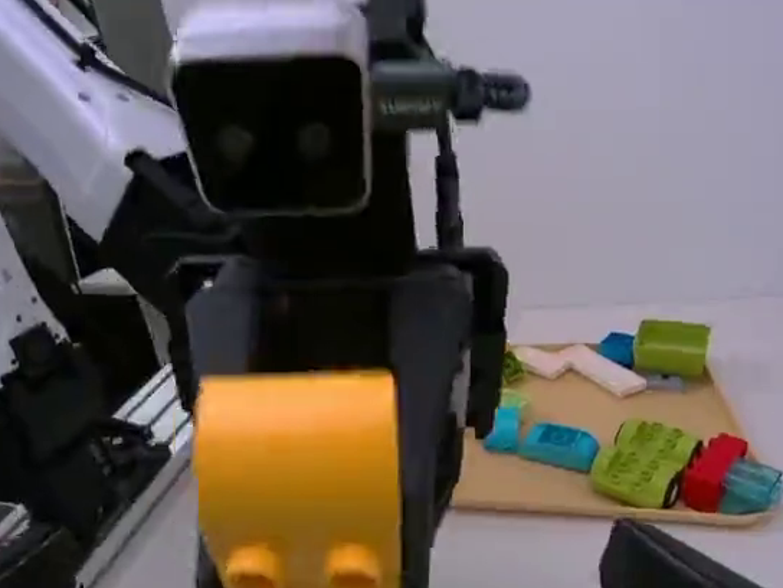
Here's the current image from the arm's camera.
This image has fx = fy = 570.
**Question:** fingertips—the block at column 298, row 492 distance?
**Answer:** About 1.8 centimetres.

